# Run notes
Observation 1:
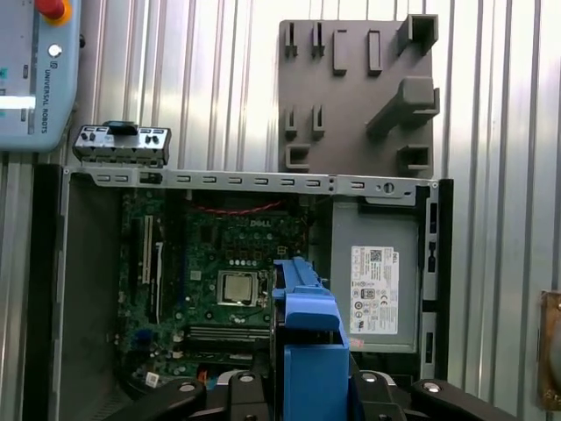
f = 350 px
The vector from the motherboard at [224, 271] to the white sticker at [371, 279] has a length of 20 cm.
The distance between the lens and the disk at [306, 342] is 12 cm.
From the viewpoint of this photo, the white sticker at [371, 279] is 31 cm away.
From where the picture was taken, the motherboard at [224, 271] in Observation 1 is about 44 cm away.
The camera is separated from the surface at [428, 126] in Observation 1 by 46 cm.
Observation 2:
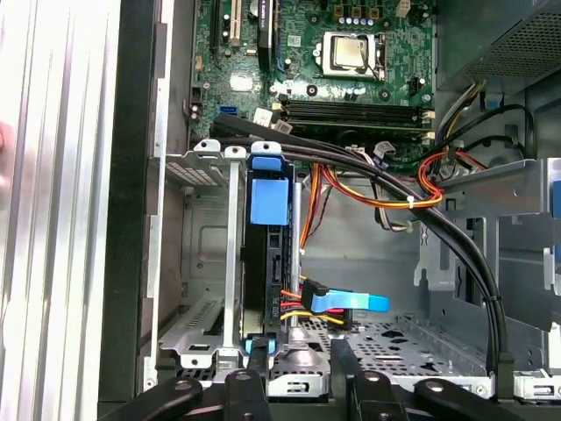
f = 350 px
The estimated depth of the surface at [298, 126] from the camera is 32 cm.
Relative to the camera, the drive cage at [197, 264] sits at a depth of 35 cm.
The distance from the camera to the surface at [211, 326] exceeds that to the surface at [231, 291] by 5 cm.
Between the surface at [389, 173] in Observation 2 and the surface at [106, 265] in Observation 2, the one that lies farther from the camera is the surface at [389, 173] in Observation 2.
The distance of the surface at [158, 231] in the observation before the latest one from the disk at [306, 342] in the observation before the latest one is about 36 cm.
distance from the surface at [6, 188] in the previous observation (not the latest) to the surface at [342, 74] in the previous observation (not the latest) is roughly 48 cm
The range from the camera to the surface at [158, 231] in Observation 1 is 44 cm.
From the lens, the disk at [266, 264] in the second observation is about 20 cm away.
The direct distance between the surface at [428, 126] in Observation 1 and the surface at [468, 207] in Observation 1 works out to 12 cm.
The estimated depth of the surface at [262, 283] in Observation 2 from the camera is 20 cm.
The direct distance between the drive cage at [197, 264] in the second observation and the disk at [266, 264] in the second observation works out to 16 cm.
